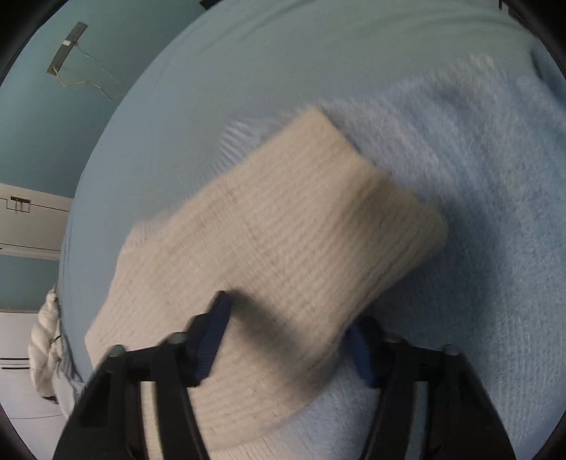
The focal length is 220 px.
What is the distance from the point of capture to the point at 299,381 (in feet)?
0.348
